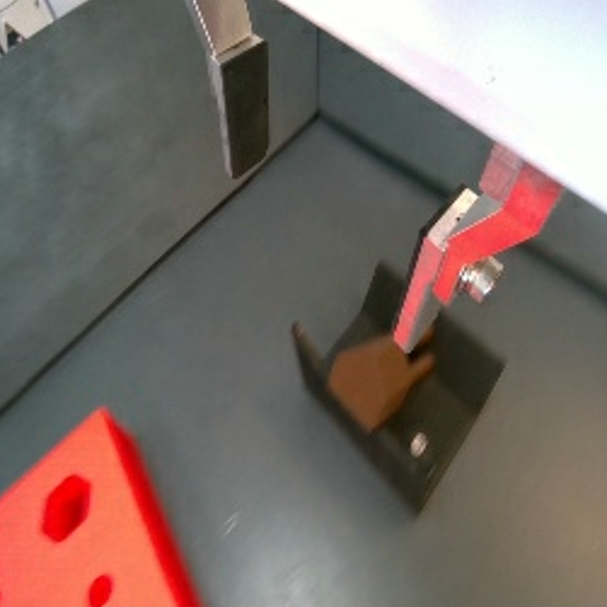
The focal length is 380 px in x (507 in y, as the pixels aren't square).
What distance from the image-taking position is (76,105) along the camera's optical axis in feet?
1.271

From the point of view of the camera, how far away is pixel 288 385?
0.341 m

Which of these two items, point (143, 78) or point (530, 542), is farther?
point (143, 78)

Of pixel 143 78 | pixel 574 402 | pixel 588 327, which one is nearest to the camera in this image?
pixel 574 402

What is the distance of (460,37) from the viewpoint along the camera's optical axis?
72 mm

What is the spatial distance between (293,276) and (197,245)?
0.123 m

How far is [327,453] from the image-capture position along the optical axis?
1.012 feet

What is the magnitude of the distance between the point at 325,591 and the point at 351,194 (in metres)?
0.304

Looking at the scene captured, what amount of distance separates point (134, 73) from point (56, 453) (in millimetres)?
303

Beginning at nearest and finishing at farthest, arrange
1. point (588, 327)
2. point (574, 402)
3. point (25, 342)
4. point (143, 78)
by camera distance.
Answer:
point (574, 402), point (588, 327), point (25, 342), point (143, 78)

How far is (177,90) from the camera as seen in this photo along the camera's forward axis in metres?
0.428

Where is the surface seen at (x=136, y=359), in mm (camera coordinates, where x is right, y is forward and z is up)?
(-168, 377, -42)

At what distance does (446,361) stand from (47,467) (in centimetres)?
31.8

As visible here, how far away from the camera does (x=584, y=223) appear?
337 mm

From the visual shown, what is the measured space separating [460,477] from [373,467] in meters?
0.065

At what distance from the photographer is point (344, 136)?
48.7 cm

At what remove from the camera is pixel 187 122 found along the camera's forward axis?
0.434 m

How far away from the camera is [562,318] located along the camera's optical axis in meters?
0.332

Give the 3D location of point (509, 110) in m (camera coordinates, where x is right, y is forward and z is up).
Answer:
(0.037, 0.069, 0.026)

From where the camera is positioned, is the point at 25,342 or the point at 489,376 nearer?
the point at 489,376

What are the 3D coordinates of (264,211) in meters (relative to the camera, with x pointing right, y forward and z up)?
(-0.046, 0.446, 0.081)

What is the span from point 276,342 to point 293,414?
0.059 meters
